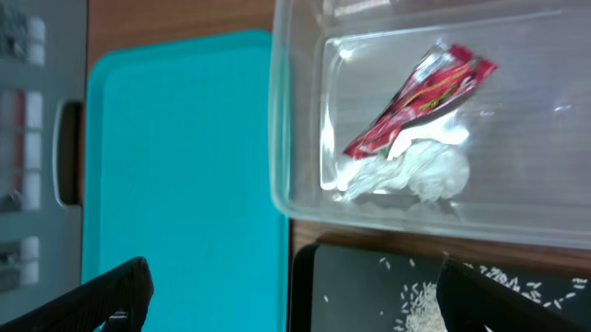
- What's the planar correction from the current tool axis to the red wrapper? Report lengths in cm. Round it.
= 11 right, 2 up
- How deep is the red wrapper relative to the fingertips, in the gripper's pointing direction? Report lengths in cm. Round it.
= 19
